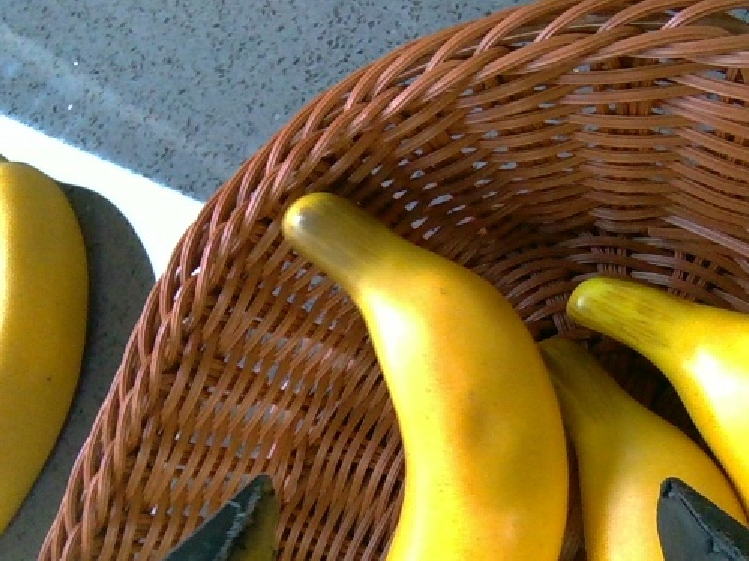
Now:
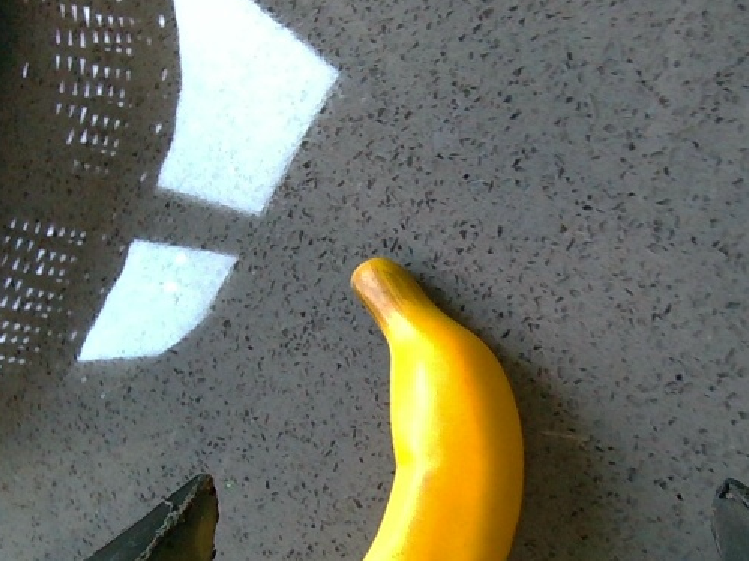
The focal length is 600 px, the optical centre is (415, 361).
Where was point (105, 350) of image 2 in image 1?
out of view
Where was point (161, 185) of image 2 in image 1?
out of view
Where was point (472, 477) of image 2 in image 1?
[5, 228]
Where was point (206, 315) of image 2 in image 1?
out of view
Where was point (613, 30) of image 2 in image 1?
out of view
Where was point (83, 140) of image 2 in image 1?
out of view
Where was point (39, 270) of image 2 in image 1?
out of view
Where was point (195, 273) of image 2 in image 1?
out of view
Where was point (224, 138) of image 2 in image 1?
out of view
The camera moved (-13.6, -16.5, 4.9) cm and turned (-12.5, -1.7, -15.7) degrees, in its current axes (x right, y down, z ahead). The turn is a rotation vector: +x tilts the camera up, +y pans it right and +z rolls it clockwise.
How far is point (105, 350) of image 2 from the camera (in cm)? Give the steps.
Match in image 1: out of view, so can't triangulate
Depth by eye ≈ 24.1 cm
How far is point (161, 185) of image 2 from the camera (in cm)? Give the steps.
Match in image 1: out of view, so can't triangulate
Depth by eye ≈ 22.6 cm
